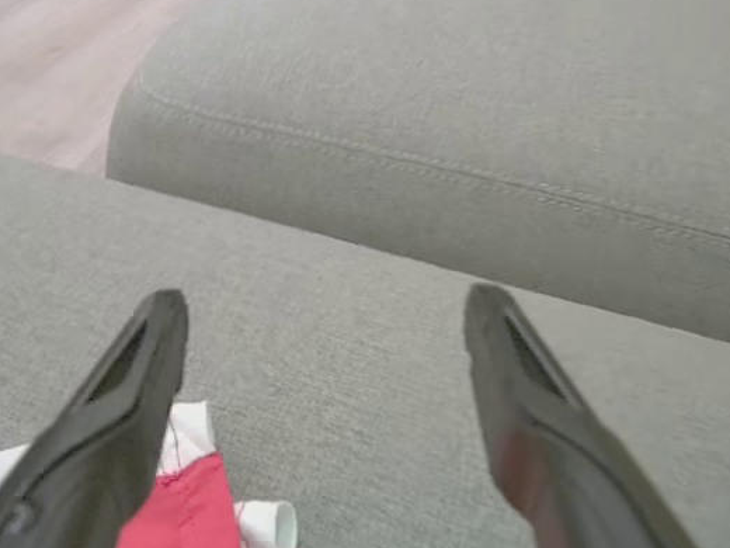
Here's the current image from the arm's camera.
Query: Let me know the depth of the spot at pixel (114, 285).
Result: Roughly 28.9 centimeters from the viewpoint.
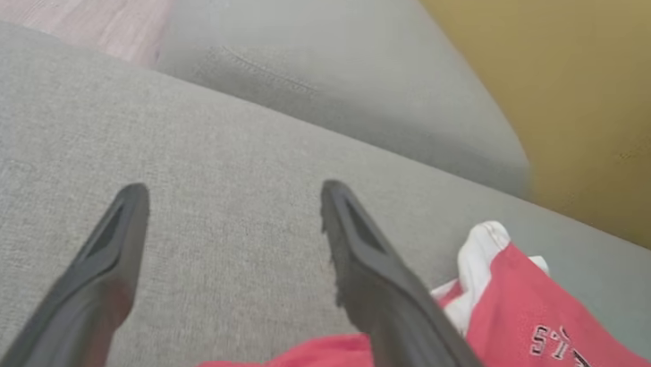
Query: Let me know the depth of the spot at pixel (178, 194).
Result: Roughly 25.3 centimeters from the viewpoint.
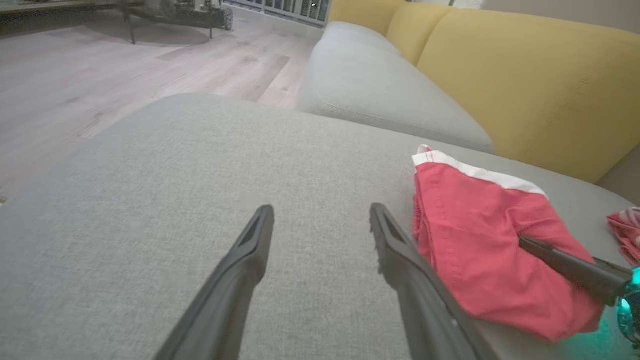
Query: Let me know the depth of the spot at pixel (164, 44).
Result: Roughly 175.1 centimeters from the viewpoint.
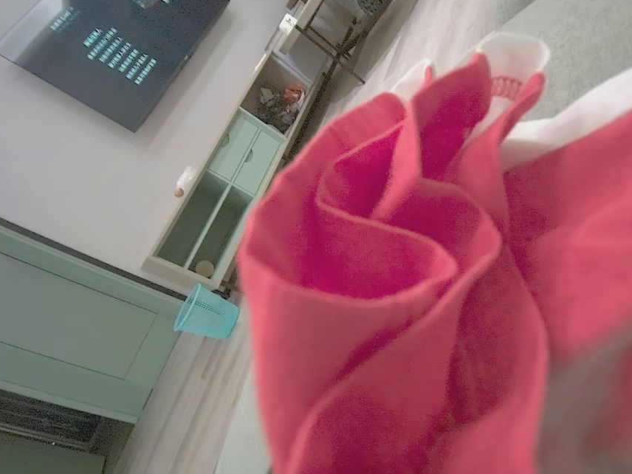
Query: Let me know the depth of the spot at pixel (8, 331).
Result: Roughly 259.2 centimeters from the viewpoint.
